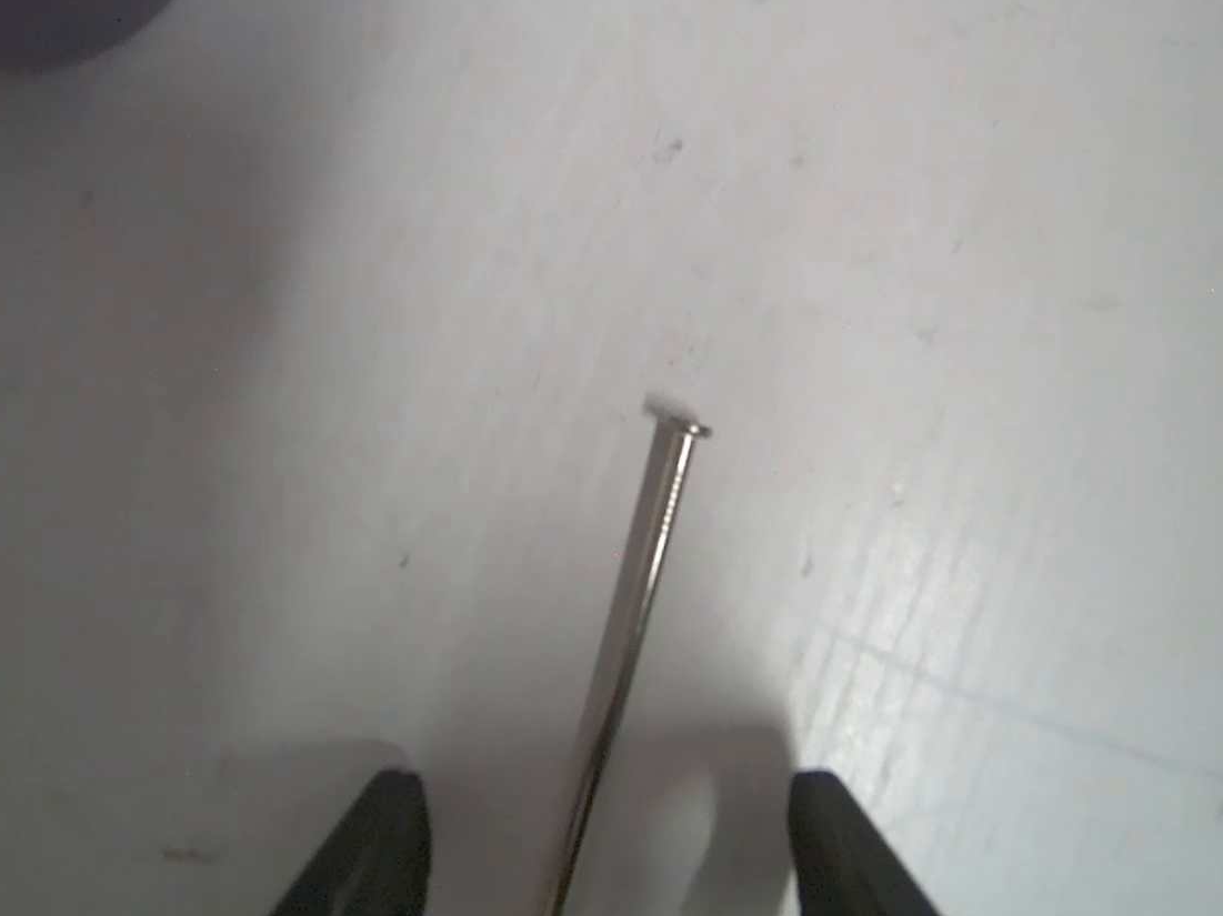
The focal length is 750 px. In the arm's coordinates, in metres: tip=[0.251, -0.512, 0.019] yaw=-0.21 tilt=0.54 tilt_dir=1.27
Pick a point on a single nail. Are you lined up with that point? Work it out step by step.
Single nail: pixel (630, 628)
Going straight down, the gripper lands at: (617, 792)
Offset right in the image ≈ 0.002 m
Offset up in the image ≈ 0.021 m
Image right, in the arm's axes = (cos(yaw), sin(yaw)) = (cos(-0.21), sin(-0.21)) = (0.978, -0.208)
Image up, in the arm's axes = (-sin(yaw), cos(yaw)) = (0.208, 0.978)
Move = offset right * image right + offset up * image up = 0.002 * (0.978, -0.208) + 0.021 * (0.208, 0.978) = (0.006, 0.020) m
Goal = tip + move = (0.251, -0.512) + (0.006, 0.020) = (0.257, -0.492) m
Distance to move = sqrt(0.006^2 + 0.020^2) = 0.021 m
Lined up (within 0.02 m)? 0.021 >= 0.02, so no
